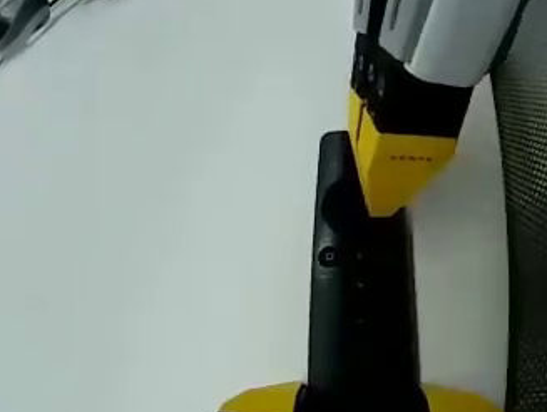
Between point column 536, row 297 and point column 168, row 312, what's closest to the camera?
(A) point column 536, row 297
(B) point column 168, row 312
A
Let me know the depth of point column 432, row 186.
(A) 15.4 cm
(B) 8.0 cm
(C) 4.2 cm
A
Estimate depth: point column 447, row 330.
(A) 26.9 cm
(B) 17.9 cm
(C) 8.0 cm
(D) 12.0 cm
D
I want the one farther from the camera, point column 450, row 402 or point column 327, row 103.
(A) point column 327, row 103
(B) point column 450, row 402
A
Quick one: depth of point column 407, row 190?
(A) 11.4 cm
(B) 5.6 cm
A
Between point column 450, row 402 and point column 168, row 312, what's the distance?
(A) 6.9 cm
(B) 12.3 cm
B
